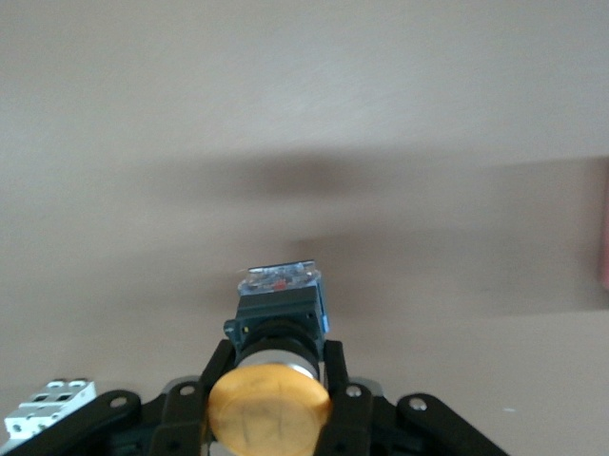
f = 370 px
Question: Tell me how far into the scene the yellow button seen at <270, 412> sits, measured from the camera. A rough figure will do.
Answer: 0.11 m

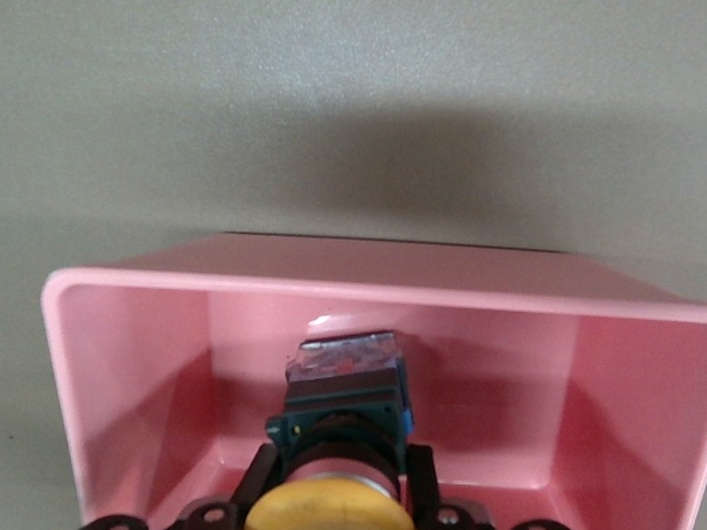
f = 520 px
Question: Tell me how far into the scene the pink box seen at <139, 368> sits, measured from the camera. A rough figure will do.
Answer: 0.14 m

